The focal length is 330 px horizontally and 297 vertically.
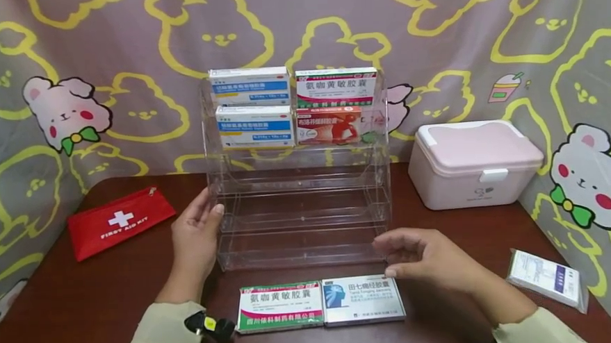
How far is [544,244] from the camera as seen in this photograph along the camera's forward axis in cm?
67.8

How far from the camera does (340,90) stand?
542 mm

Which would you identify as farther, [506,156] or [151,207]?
[151,207]

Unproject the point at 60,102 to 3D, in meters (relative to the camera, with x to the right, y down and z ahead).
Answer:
(-0.498, -0.157, 0.658)

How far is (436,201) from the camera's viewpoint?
2.331 ft

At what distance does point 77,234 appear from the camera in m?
0.695

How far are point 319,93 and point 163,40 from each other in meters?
0.293

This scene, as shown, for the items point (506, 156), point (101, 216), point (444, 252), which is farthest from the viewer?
point (101, 216)

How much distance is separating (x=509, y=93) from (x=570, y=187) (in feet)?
0.909

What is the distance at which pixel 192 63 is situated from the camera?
588 millimetres

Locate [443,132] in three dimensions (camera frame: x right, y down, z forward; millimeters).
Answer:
(296, -94, 695)

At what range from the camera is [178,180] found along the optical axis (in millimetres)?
889

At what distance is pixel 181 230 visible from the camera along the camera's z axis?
531mm

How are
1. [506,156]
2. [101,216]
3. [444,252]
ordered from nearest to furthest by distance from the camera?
[444,252], [506,156], [101,216]

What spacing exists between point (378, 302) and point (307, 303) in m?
0.117

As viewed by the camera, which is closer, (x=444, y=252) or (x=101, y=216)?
(x=444, y=252)

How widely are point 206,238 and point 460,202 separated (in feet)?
1.693

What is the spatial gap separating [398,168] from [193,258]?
0.563m

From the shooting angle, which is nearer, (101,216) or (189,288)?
(189,288)

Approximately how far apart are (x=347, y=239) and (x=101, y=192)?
2.118 feet

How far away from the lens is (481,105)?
2.412ft

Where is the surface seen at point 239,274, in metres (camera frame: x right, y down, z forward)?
(-0.120, 0.207, 0.618)

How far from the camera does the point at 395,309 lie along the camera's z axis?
54.6cm
